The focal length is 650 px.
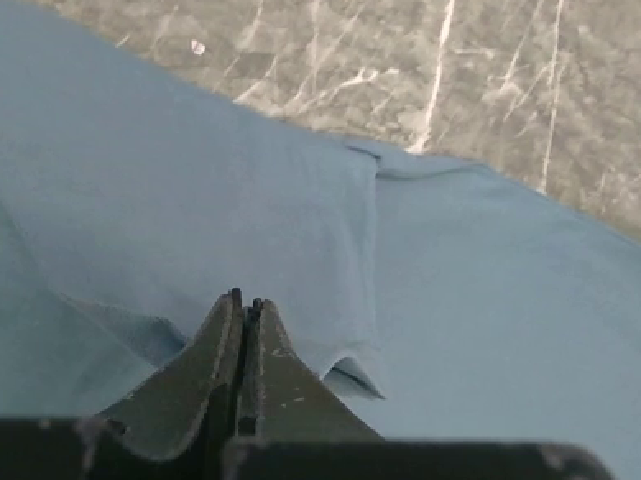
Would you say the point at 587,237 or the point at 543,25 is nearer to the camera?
the point at 543,25

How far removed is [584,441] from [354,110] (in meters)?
0.31

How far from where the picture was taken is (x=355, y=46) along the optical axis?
353mm

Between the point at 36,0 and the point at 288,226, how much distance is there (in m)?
0.15

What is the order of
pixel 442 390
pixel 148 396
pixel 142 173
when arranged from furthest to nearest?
pixel 442 390 → pixel 142 173 → pixel 148 396

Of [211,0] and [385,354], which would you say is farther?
[385,354]

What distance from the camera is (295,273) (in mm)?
324

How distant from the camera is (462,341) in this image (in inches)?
16.09

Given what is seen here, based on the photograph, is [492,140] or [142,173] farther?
[492,140]

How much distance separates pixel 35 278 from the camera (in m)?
0.27

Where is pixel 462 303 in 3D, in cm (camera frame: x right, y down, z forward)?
(8.8, 3.9, 40.7)

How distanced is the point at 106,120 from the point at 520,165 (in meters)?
0.27

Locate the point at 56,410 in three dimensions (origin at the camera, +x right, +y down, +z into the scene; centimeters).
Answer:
(-11.5, 7.4, 27.4)

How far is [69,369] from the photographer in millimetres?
277

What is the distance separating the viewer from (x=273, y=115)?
32.7 cm

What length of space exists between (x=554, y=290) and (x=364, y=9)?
0.772ft

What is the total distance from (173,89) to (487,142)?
0.692ft

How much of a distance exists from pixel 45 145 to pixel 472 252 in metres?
0.26

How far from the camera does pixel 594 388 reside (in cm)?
48.6

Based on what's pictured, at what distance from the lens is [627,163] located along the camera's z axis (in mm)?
495

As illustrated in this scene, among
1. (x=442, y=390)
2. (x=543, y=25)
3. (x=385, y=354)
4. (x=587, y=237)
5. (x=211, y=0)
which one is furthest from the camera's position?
(x=587, y=237)

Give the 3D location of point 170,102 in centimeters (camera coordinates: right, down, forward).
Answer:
(-6.9, -6.3, 28.9)

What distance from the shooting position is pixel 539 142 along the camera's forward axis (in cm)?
44.0
